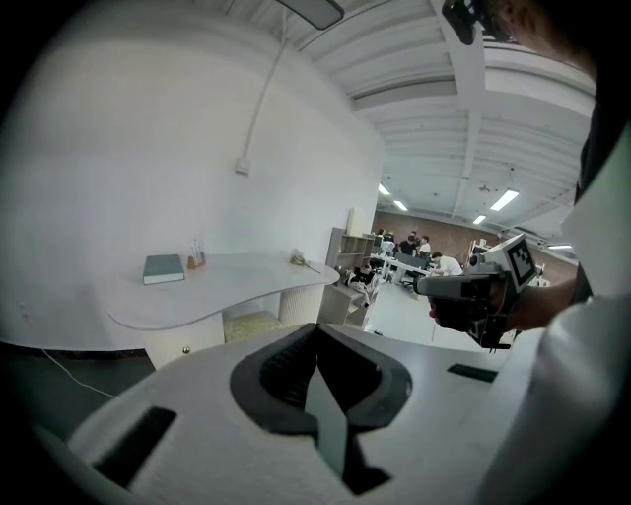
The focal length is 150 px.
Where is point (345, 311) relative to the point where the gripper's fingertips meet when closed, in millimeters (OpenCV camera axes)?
(318, 606, 1462)

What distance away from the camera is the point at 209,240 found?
32.56 inches

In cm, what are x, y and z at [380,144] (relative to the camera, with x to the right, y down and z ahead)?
(101.4, -171.1, 195.7)

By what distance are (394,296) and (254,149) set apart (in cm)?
393.7

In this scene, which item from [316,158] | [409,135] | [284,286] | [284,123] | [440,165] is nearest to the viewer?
[284,286]

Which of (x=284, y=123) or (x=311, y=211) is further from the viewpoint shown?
(x=311, y=211)

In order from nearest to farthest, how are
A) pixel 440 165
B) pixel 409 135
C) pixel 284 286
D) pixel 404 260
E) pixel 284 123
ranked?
1. pixel 284 286
2. pixel 284 123
3. pixel 409 135
4. pixel 440 165
5. pixel 404 260

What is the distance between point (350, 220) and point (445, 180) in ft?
9.562

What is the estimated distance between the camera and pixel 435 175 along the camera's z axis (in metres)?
2.537

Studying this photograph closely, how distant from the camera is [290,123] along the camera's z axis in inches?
37.66

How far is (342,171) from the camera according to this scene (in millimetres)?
1523

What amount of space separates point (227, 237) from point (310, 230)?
750 millimetres

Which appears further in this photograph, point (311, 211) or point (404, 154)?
point (404, 154)

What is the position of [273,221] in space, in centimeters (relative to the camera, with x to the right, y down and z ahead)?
(-33.2, -23.9, 112.4)

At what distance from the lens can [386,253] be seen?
4229 mm

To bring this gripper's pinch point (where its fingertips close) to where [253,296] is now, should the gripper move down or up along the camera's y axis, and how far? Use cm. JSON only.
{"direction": "down", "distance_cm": 11.8}

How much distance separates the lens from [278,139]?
0.943 meters

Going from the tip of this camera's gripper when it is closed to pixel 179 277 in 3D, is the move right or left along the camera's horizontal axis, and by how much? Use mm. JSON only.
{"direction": "left", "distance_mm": 575}

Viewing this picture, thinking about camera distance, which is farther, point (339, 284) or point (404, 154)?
point (404, 154)

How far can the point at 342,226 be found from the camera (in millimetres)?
1775

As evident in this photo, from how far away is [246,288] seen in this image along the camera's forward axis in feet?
1.916

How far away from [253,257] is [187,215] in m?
0.500

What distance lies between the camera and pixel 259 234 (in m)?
1.070

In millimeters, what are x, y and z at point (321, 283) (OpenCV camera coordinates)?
(32, 175, 810)

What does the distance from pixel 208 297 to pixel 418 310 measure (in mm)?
3710

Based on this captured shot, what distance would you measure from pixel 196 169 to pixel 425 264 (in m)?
4.466

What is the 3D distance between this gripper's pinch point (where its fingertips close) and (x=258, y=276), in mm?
685
